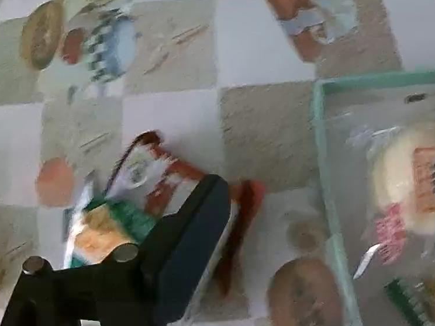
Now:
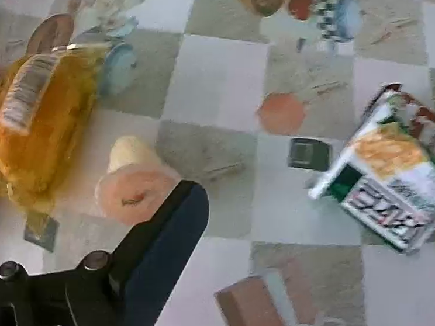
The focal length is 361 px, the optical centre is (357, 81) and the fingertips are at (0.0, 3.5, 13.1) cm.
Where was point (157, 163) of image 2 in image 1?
out of view
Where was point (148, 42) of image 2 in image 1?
out of view
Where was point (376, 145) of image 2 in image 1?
[86, 237]
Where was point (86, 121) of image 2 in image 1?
out of view
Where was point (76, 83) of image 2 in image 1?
out of view
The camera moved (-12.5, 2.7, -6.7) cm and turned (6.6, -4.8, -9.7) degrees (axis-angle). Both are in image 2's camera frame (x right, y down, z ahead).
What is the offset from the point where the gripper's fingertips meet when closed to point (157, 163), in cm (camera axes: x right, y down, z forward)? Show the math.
Match in image 1: out of view, so can't triangulate
Depth ≈ 15.0 cm
Right of the camera ≈ -9.6 cm
Down from the camera ≈ 3.9 cm
From the fingertips = (right, down, depth) - fingertips = (-9.6, 3.9, 15.0) - (0.0, 3.5, 13.1) = (-9.6, 0.4, 1.9) cm
Between the fingers? no
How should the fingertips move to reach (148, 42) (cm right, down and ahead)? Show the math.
Match in image 1: out of view, so can't triangulate
Depth ≈ 21.8 cm
Right of the camera ≈ -14.4 cm
Down from the camera ≈ -2.7 cm
From the fingertips = (right, down, depth) - fingertips = (-14.4, -2.7, 21.8) - (0.0, 3.5, 13.1) = (-14.4, -6.2, 8.7) cm
Between the fingers? no
